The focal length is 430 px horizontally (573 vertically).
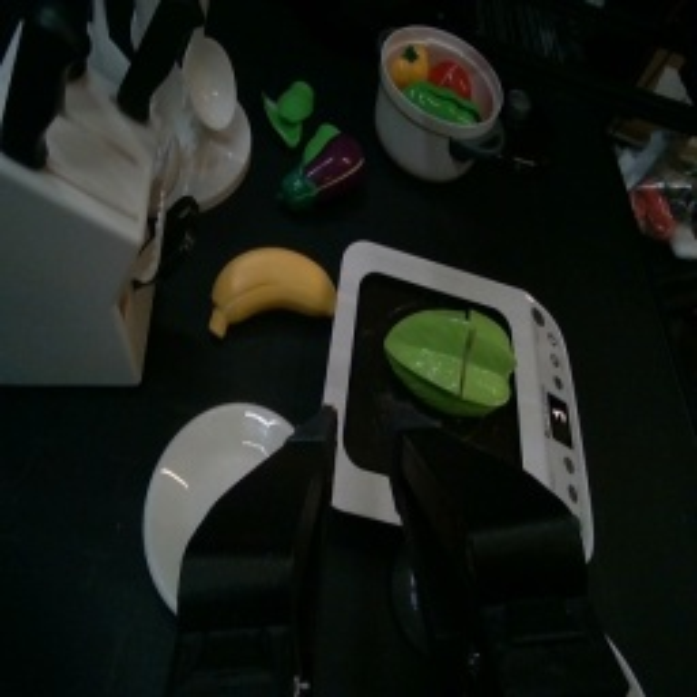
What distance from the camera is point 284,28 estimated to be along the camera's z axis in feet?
1.441

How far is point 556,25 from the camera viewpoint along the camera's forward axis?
535 millimetres

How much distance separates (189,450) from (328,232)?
0.552 ft

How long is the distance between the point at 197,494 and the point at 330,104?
0.297 m

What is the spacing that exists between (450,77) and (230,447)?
0.974 feet

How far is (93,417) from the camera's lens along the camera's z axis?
0.251m

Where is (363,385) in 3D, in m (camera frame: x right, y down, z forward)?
(0.008, 0.016, 0.267)

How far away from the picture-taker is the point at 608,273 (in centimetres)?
38.7

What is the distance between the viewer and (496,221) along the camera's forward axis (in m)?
0.386

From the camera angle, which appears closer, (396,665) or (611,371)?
(396,665)

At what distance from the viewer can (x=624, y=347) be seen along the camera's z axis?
35.6 centimetres

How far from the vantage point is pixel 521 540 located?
0.072 meters

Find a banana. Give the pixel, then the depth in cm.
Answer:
[276, 281], 28.9 cm

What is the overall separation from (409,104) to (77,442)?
299mm

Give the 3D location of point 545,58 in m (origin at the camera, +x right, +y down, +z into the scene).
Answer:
(0.230, -0.259, 0.497)

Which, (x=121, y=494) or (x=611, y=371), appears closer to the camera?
(x=121, y=494)

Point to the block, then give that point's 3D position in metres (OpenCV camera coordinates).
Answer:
(80, 208), at (-0.113, -0.045, 0.177)

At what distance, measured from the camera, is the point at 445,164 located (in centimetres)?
36.9

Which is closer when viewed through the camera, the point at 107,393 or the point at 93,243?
the point at 93,243
